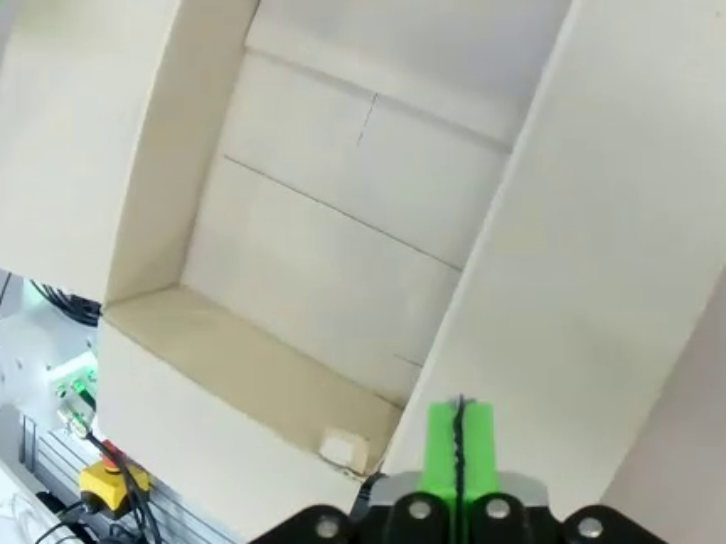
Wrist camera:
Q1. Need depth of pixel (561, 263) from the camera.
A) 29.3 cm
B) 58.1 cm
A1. A

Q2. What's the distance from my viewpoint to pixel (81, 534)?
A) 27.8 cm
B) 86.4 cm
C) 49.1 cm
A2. B

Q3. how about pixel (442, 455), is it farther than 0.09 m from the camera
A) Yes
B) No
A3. A

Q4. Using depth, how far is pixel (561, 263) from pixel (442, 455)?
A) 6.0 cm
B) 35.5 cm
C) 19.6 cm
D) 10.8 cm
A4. C

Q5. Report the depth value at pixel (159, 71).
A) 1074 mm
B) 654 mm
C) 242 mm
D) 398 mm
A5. D

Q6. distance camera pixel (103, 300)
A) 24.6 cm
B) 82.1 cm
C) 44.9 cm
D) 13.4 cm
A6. C

